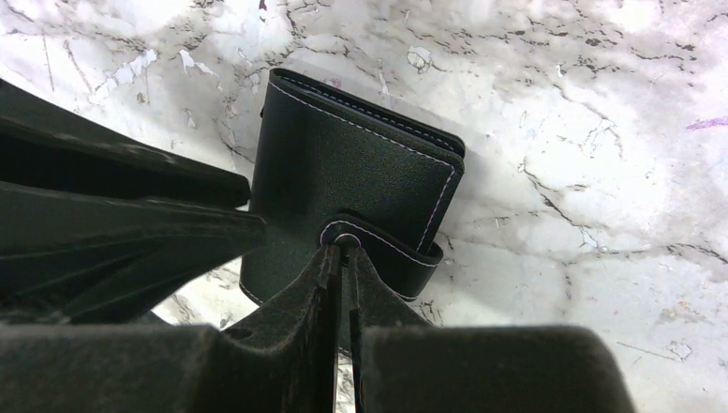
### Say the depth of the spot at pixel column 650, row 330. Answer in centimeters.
13.7 centimeters

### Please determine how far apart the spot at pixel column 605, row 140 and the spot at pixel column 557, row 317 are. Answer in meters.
0.067 meters

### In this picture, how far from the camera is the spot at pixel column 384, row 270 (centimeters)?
14.8 centimeters

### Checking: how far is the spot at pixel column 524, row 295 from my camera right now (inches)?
5.9 inches

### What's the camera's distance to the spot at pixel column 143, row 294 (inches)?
5.0 inches

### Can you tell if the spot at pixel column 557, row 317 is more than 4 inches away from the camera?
Yes

